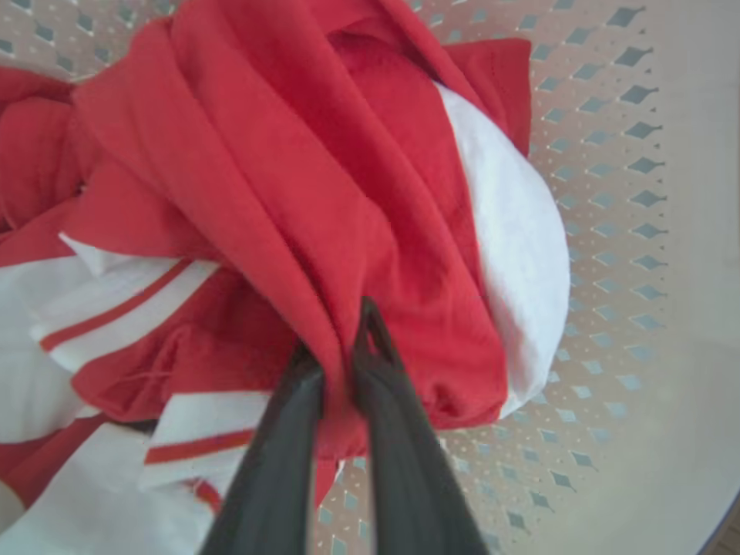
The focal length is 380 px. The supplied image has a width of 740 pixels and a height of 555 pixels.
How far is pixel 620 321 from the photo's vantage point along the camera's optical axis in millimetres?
162

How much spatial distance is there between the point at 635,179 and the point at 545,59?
5.9cm

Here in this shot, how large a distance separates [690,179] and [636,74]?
4.1 centimetres

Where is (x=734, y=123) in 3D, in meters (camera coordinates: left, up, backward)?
(-0.116, 0.049, -0.122)

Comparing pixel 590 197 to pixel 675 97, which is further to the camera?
pixel 590 197

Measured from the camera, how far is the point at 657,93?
0.133 m

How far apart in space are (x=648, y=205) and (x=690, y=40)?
55 millimetres

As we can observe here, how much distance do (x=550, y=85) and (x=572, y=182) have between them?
0.041 meters

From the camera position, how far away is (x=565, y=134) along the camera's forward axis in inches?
6.35

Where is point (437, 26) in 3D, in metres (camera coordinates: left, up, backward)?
(-0.030, 0.112, -0.171)

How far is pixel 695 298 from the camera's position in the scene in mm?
142

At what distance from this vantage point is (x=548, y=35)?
0.150 meters

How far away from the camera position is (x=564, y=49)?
148 millimetres

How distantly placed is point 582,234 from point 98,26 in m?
0.219

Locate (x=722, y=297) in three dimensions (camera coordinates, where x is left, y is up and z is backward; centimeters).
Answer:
(-12.6, -0.7, -13.6)

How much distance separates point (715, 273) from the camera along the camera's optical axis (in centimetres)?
13.6

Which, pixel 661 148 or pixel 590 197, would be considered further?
pixel 590 197

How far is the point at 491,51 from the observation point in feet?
0.517

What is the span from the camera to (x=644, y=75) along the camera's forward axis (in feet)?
0.440

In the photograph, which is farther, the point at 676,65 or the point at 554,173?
the point at 554,173

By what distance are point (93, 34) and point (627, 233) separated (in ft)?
0.752
